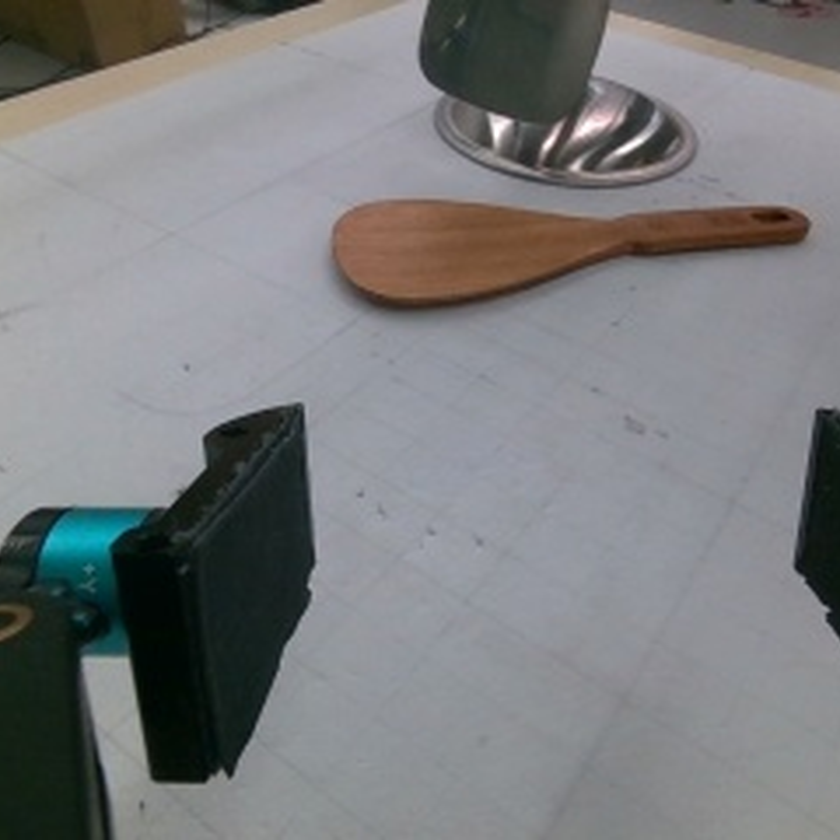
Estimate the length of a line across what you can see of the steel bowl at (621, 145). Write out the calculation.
Actual size ≈ 14.5 cm
Edges: (439, 131), (691, 131)
Size in pixels = 691 - 439 = 252 px
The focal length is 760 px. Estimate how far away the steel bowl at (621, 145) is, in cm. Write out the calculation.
Distance = focal length × actual size / size in pixels = 760 × 14.5 / 252 = 43.7 cm
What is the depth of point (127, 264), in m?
0.31
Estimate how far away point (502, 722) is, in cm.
18.3
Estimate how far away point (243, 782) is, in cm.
16.9
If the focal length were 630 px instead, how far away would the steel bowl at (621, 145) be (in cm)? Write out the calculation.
Distance = focal length × actual size / size in pixels = 630 × 14.5 / 252 = 36.2 cm
